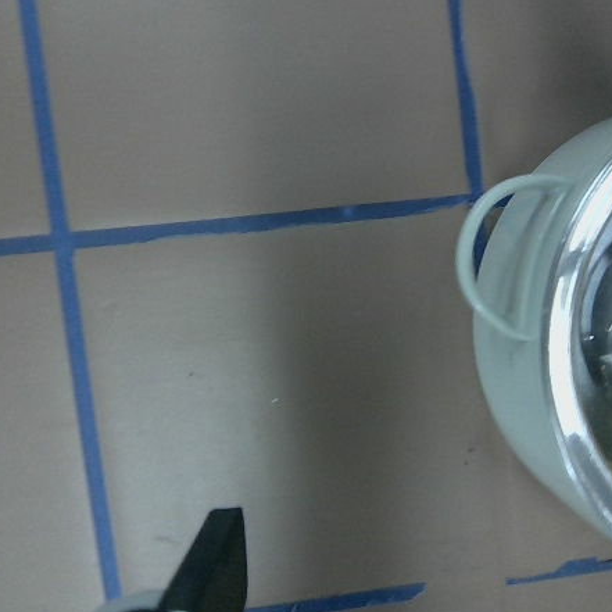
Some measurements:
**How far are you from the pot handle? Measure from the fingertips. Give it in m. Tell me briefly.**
0.159 m, roughly.

